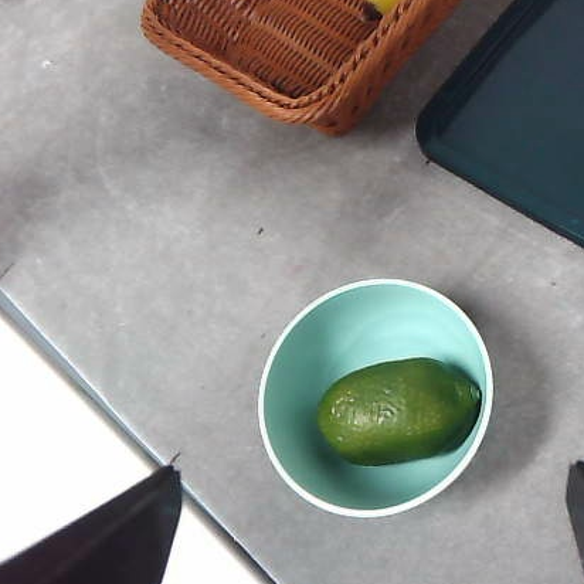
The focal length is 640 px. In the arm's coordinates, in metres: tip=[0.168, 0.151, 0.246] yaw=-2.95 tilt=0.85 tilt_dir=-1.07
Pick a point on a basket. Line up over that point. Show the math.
Basket: pixel (301, 55)
Spot straight below the gripper: (517, 571)
Offset right in the picture ≈ -0.122 m
Offset up in the picture ≈ 0.349 m
Picture right, in the arm's axes = (cos(yaw), sin(yaw)) = (cos(-2.95), sin(-2.95)) = (-0.982, -0.190)
Picture up, in the arm's axes = (-sin(yaw), cos(yaw)) = (0.190, -0.982)
Move = offset right × picture right + offset up × picture up = -0.122 × (-0.982, -0.190) + 0.349 × (0.190, -0.982) = (0.186, -0.320) m
Goal = tip + move = (0.168, 0.151) + (0.186, -0.320) = (0.354, -0.169) m
Length of the move = √(0.186² + (-0.320)²) = 0.370 m
Lined up before moving (within 0.02 m)? 0.370 ≥ 0.02, so no
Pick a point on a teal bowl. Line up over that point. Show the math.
Teal bowl: pixel (360, 325)
Spot straight below the gripper: (517, 571)
Offset right in the picture ≈ -0.072 m
Offset up in the picture ≈ 0.127 m
Picture right, in the arm's axes = (cos(yaw), sin(yaw)) = (cos(-2.95), sin(-2.95)) = (-0.982, -0.190)
Picture up, in the arm's axes = (-sin(yaw), cos(yaw)) = (0.190, -0.982)
Move = offset right × picture right + offset up × picture up = -0.072 × (-0.982, -0.190) + 0.127 × (0.190, -0.982) = (0.095, -0.111) m
Goal = tip + move = (0.168, 0.151) + (0.095, -0.111) = (0.263, 0.040) m
Length of the move = √(0.095² + (-0.111)²) = 0.146 m
Lined up before moving (within 0.02 m)? 0.146 ≥ 0.02, so no
